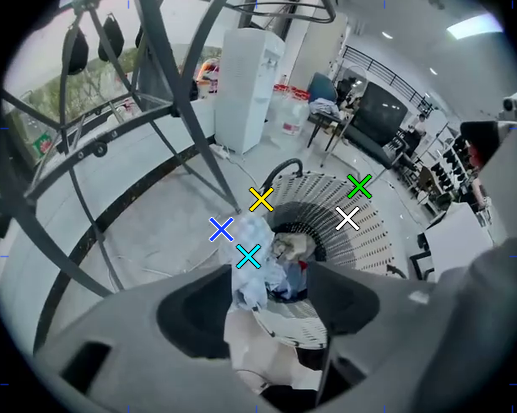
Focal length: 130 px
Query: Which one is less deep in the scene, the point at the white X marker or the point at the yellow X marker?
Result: point at the yellow X marker
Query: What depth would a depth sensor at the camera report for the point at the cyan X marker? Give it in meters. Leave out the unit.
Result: 0.189
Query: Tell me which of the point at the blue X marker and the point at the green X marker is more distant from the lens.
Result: point at the green X marker
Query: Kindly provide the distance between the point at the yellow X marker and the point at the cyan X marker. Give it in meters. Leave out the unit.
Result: 0.131
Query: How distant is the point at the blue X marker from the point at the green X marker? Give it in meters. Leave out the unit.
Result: 1.372
